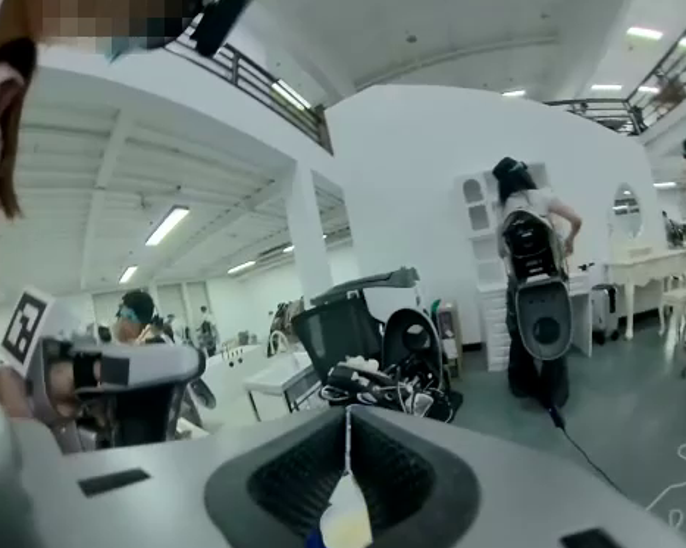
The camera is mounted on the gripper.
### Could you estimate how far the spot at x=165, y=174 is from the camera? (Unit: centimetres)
It's roughly 184.4 centimetres from the lens.

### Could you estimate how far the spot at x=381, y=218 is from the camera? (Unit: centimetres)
It's roughly 261.9 centimetres from the lens.

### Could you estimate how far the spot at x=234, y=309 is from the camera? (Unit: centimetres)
It's roughly 535.9 centimetres from the lens.

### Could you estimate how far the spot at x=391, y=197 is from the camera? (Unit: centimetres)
It's roughly 254.4 centimetres from the lens.

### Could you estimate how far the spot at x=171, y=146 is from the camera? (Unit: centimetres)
It's roughly 154.9 centimetres from the lens.

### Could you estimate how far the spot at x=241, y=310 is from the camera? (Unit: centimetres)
It's roughly 537.2 centimetres from the lens.

